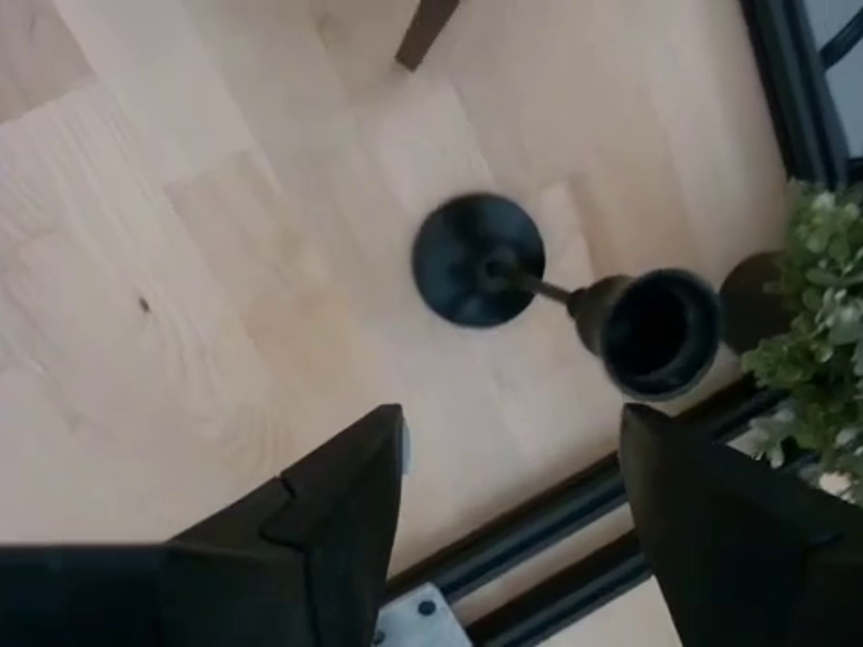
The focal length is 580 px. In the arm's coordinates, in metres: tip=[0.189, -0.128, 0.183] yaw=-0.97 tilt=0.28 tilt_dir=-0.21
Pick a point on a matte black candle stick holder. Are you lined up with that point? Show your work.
Matte black candle stick holder: at (648, 317)
Spot straight below the gripper: (396, 301)
Error right in the image ~ 0.045 m
Error up in the image ~ 0.015 m (measured parallel to the ground, though from here the point appears below the landing spot)
Image right, in the arm's axes = (cos(yaw), sin(yaw)) = (cos(-0.97), sin(-0.97)) = (0.565, -0.825)
Image up, in the arm's axes = (-sin(yaw), cos(yaw)) = (0.825, 0.565)
Move = error right * image right + error up * image up = 0.045 * (0.565, -0.825) + 0.015 * (0.825, 0.565) = (0.038, -0.029) m
Goal = tip + move = (0.189, -0.128) + (0.038, -0.029) = (0.227, -0.157) m
Distance to move = sqrt(0.038**2 + (-0.029)**2) = 0.048 m
Lined up (within 0.02 m)? 0.048 >= 0.02, so no
